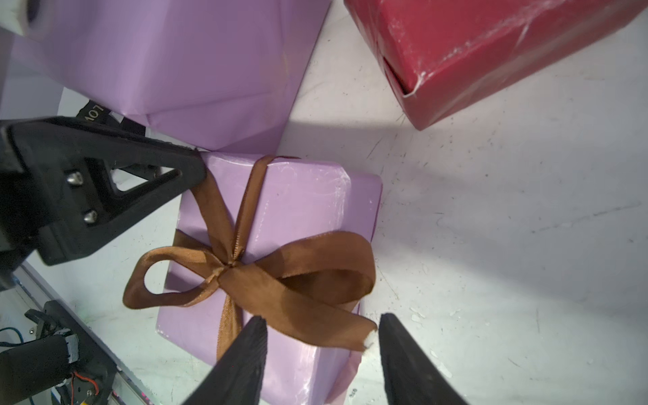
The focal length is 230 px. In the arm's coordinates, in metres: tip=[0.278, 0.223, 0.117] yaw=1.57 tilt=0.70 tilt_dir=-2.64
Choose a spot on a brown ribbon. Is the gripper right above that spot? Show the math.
Brown ribbon: at (302, 287)
Spot straight below the gripper: (336, 311)
Offset right in the picture ≈ -0.020 m
Offset up in the picture ≈ 0.009 m
Picture right, in the arm's axes = (cos(yaw), sin(yaw)) = (cos(1.57), sin(1.57)) = (0.001, 1.000)
Picture up, in the arm's axes = (-sin(yaw), cos(yaw)) = (-1.000, 0.001)
Move = offset right * picture right + offset up * picture up = -0.020 * (0.001, 1.000) + 0.009 * (-1.000, 0.001) = (-0.009, -0.020) m
Target = tip + move = (0.278, 0.223) + (-0.009, -0.020) = (0.269, 0.203) m
Length of the move = sqrt((-0.009)^2 + (-0.020)^2) = 0.022 m
Lined up (within 0.02 m)? 0.022 >= 0.02, so no
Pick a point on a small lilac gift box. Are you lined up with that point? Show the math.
Small lilac gift box: at (316, 198)
Spot straight below the gripper: (336, 311)
Offset right in the picture ≈ -0.013 m
Offset up in the picture ≈ 0.054 m
Picture right, in the arm's axes = (cos(yaw), sin(yaw)) = (cos(1.57), sin(1.57)) = (0.001, 1.000)
Picture up, in the arm's axes = (-sin(yaw), cos(yaw)) = (-1.000, 0.001)
Move = offset right * picture right + offset up * picture up = -0.013 * (0.001, 1.000) + 0.054 * (-1.000, 0.001) = (-0.054, -0.013) m
Target = tip + move = (0.278, 0.223) + (-0.054, -0.013) = (0.224, 0.210) m
Length of the move = sqrt((-0.054)^2 + (-0.013)^2) = 0.056 m
Lined up (within 0.02 m)? 0.056 >= 0.02, so no
